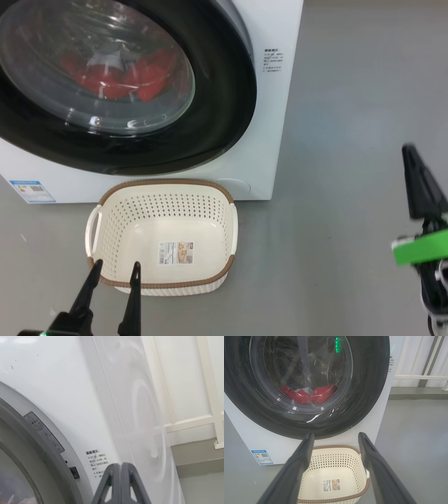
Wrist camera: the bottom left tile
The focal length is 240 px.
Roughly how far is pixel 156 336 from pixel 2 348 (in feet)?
3.422

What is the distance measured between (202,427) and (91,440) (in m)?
1.108

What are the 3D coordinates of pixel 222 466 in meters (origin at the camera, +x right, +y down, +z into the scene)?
(0.518, 0.217, 1.110)

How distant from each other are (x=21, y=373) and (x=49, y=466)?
138mm

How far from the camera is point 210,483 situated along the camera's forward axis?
1066 millimetres

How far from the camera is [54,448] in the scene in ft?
1.111

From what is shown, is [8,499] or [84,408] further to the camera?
[8,499]

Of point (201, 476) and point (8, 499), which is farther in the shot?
point (201, 476)

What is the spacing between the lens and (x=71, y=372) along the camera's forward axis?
329 millimetres

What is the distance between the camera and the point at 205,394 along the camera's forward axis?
1.252 m

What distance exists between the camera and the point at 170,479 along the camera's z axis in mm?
662

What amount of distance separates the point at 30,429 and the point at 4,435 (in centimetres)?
5.2

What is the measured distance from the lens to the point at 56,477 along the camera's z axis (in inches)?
12.72

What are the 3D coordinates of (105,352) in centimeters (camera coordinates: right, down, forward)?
(-1.1, -10.2, 38.6)

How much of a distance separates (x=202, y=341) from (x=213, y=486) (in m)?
0.653

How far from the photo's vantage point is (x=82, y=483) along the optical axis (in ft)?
1.283

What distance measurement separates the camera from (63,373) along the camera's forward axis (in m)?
0.333

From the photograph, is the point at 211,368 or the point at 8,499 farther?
the point at 211,368

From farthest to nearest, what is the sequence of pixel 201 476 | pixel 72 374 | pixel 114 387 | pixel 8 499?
pixel 201 476 → pixel 8 499 → pixel 114 387 → pixel 72 374

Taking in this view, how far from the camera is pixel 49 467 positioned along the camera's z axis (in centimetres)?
32.4

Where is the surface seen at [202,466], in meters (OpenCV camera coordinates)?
(0.436, 0.222, 1.138)

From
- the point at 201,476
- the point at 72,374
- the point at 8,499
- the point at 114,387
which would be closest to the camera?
the point at 72,374

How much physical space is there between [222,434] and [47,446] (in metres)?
1.099
